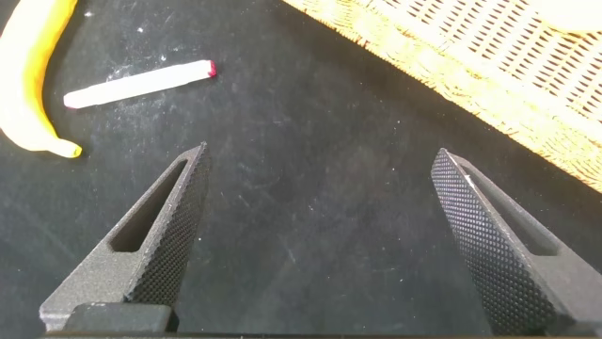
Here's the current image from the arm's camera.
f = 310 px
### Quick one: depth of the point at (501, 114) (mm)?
225

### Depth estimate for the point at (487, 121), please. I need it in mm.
244

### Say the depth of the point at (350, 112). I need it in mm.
264

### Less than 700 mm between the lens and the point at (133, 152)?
Yes.

